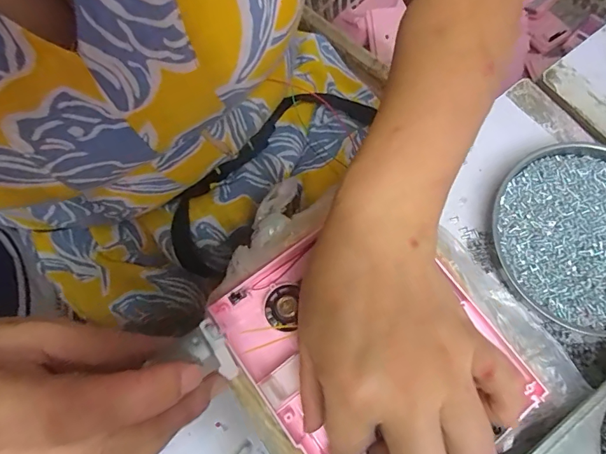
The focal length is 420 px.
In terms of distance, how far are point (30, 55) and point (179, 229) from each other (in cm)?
19.1

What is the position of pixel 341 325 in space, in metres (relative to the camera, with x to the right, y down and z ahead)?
(0.018, 0.043, 0.183)

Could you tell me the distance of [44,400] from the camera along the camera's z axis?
0.145m

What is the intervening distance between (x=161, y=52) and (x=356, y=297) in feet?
0.466

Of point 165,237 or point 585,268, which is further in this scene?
point 165,237

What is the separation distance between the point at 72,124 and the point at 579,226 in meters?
0.316

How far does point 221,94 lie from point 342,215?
98mm

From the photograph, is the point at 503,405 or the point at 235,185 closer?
the point at 503,405

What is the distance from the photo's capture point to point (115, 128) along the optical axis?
0.707ft

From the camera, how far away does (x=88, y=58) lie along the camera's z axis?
7.38 inches

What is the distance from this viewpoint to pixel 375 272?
0.189m

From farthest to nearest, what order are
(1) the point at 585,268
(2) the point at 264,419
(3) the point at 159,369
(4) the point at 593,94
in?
(4) the point at 593,94 → (1) the point at 585,268 → (2) the point at 264,419 → (3) the point at 159,369

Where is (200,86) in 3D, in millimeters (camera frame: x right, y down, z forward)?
(-51, -73, 226)

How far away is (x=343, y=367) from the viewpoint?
0.177 m

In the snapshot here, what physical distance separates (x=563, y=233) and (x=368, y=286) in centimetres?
18.9

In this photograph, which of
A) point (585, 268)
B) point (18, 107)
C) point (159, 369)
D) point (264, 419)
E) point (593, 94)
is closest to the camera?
point (159, 369)

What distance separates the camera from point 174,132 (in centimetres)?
24.3

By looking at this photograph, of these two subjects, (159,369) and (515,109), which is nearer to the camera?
(159,369)

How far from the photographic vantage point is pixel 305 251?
0.906 ft

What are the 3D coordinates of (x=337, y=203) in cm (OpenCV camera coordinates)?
(1.9, -1.2, 21.7)

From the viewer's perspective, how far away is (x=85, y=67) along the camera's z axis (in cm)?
18.9

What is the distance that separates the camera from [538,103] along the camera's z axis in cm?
32.6
